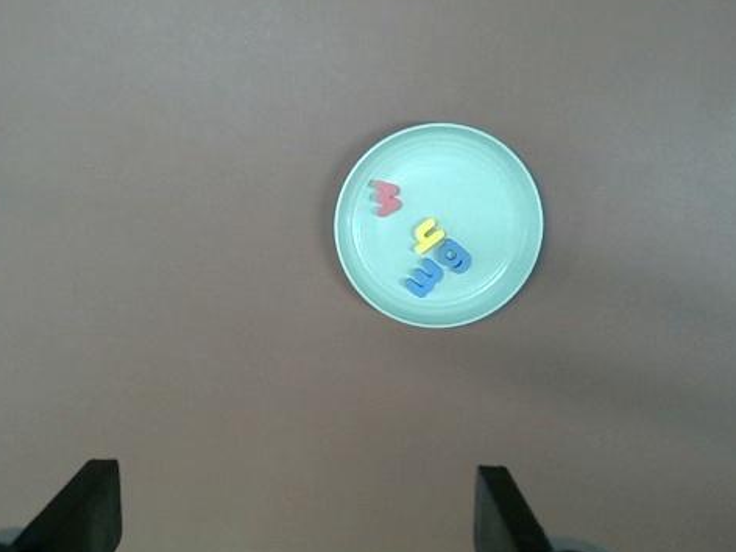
Guess how far the point at (322, 300) is from the lens. Answer in cm. 63.5
The point at (279, 540) is how far from the camera, in cm? 69.8
Determine whether the point at (727, 404) is positioned at a distance of less than 30 centimetres from the camera. Write 1 for yes and 0 for no. 0
Tell me how far it is between the point at (322, 300) and the point at (412, 250). Answer in cm. 10.8
Now find how far the point at (721, 80) is from the point at (697, 482). Answer in cm. 41.4
From the camera's point of view, is the point at (485, 289) more than 48 centimetres away? Write 1 for yes and 0 for no. 1
